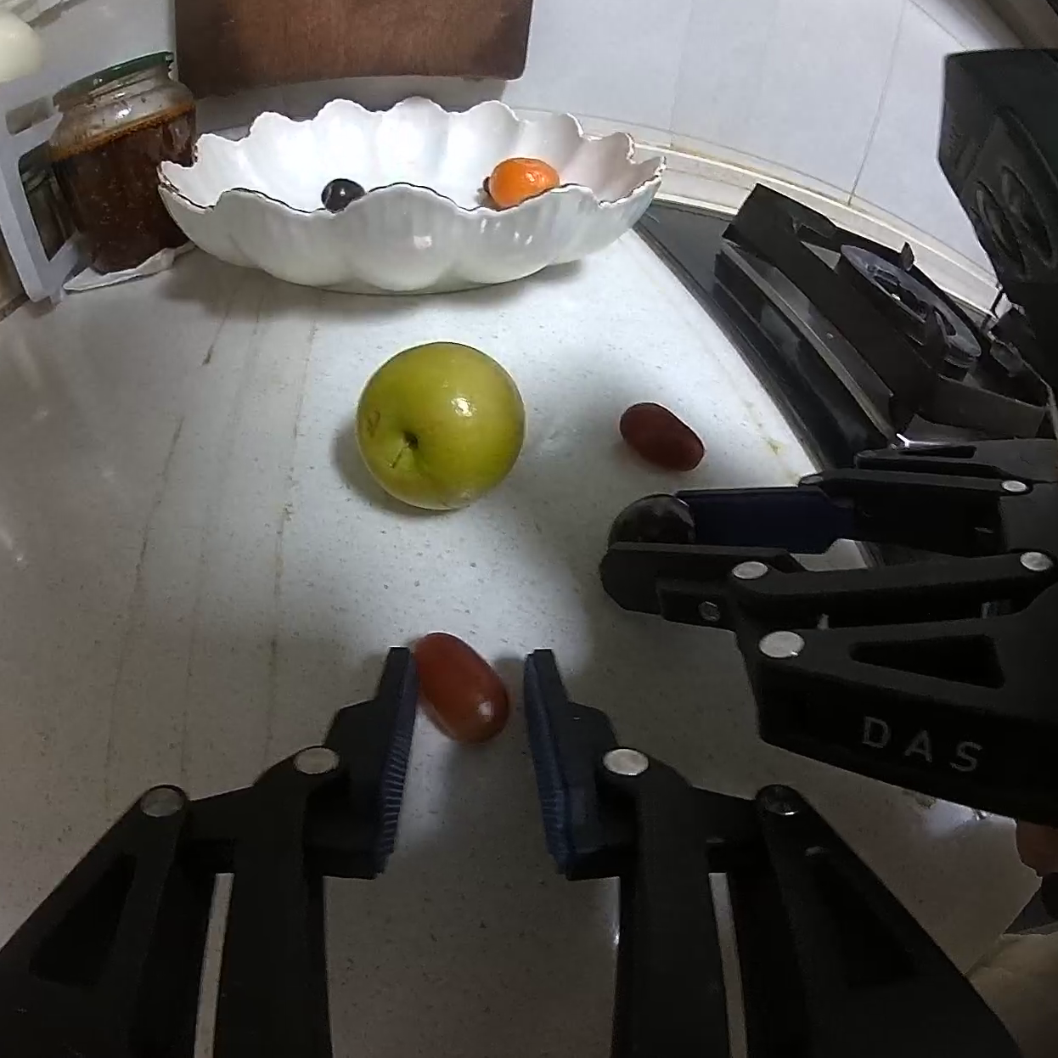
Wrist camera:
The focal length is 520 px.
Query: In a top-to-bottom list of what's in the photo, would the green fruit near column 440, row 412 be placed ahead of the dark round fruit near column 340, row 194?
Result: no
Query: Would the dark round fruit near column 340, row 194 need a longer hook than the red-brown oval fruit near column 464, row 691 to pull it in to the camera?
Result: yes
